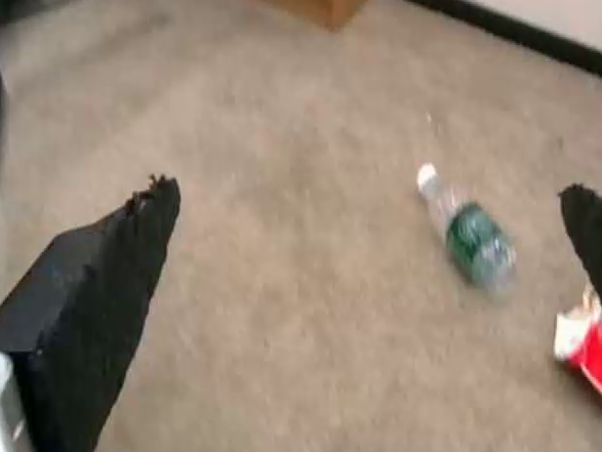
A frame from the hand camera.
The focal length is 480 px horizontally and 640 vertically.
Could you tell me how far apart the spot at pixel (364, 356) and the spot at pixel (472, 192) really are in inches?
around 13.1 inches

Please tell me the depth of the spot at pixel (491, 443) as seen from the camera. Report lengths in inches.
around 18.1 inches

Give the 3D distance separating the spot at pixel (496, 17) and the spot at pixel (484, 169). Report lengths in inches.
around 21.6 inches

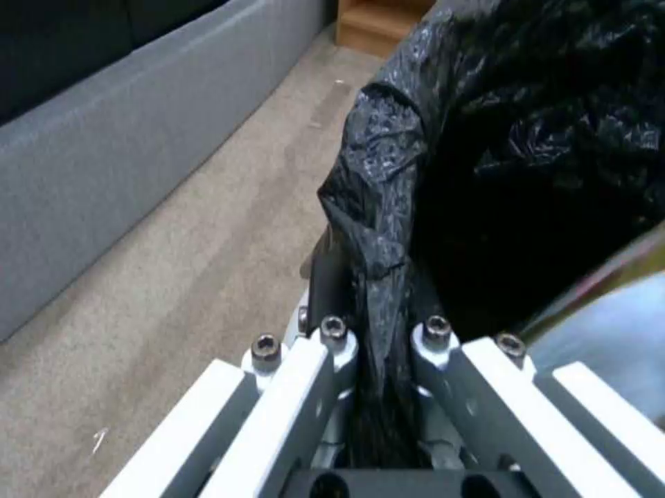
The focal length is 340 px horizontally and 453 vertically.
Could you tell me how far apart the spot at pixel (1, 198) and the spot at pixel (99, 91) really are in inches?
around 5.8 inches

Please tell me the depth of the spot at pixel (300, 236) as seen from the camera. Report lengths in inches.
around 22.9 inches

Give the 3D distance separating the spot at pixel (337, 63) and the spot at pixel (281, 113). Report lengths in inches.
around 11.2 inches

